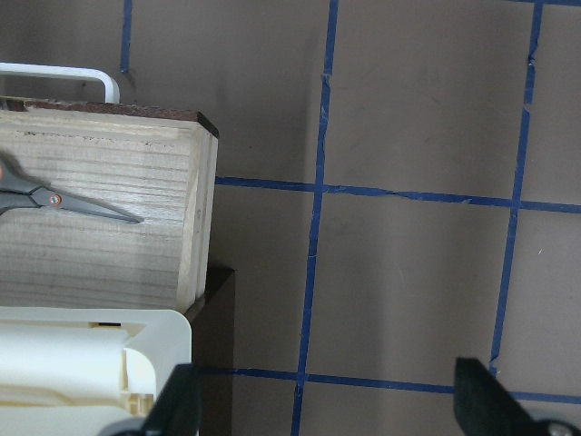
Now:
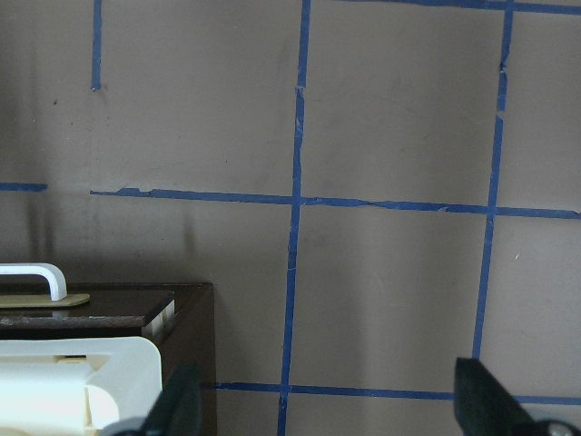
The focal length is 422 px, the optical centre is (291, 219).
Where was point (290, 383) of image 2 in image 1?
[307, 372]
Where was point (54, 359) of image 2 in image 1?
[90, 325]
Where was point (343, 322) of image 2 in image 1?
[362, 312]
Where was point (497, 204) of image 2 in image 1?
[522, 198]
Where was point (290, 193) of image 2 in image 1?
[312, 181]
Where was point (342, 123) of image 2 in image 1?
[368, 112]
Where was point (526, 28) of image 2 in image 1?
[555, 21]
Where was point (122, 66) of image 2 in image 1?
[150, 50]
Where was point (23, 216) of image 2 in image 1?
hidden
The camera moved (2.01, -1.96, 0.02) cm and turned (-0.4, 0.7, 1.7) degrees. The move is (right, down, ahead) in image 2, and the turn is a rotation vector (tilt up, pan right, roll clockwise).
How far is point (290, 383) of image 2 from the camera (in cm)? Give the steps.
In image 1: (307, 372)
Lens distortion: small
Without the rotation = (307, 372) rotated by (0.4, -0.7, -1.7) degrees = (306, 368)
Shift in x = 306 - 290 = 16 px
Pixels from centre = 306 - 291 = 15 px
Depth = (focal length * move right - pixels from centre * move ahead) / shift = (422 * 2.01 - 15 * 0.02) / 16 = (848.22 - 0.3) / 16 = 847.92 / 16 = 53.0 cm
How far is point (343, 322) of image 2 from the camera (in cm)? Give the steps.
In image 1: (362, 312)
Lens distortion: small
Without the rotation = (362, 312) rotated by (0.4, -0.7, -1.7) degrees = (359, 307)
Shift in x = 359 - 343 = 16 px
Pixels from centre = 359 - 291 = 68 px
Depth = (focal length * move right - pixels from centre * move ahead) / shift = (422 * 2.01 - 68 * 0.02) / 16 = (848.22 - 1.36) / 16 = 846.86 / 16 = 52.9 cm
